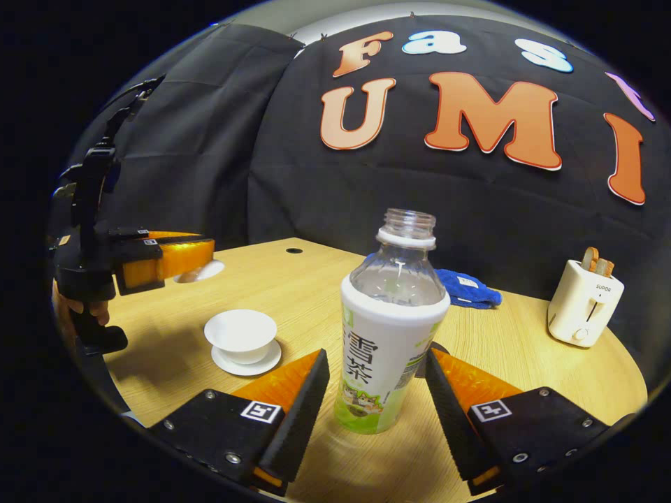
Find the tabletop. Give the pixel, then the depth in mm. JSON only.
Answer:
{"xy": [526, 349], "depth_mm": 224}

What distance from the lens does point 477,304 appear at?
377 mm

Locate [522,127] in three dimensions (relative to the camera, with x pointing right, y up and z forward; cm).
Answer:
(40.8, 34.0, 29.7)

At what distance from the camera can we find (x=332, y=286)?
465 mm

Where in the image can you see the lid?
(200, 271)

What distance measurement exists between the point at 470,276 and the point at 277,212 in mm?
734

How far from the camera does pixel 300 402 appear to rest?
81mm

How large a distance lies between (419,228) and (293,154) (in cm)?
80.4

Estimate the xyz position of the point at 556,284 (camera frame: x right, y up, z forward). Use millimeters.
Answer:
(540, -92, 344)

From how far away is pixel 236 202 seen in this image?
0.862 m

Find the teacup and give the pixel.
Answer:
(242, 335)

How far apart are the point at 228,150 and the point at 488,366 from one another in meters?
1.059

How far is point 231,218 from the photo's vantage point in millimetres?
852

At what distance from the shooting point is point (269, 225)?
915 mm

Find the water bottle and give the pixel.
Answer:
(392, 328)

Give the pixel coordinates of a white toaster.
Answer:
(583, 304)

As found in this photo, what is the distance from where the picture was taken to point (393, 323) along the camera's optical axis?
88 mm

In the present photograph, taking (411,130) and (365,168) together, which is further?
(365,168)

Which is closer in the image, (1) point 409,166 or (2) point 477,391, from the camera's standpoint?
(2) point 477,391

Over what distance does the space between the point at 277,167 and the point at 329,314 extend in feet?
2.349

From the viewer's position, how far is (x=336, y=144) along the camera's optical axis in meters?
0.642

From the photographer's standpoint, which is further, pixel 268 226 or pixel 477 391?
pixel 268 226
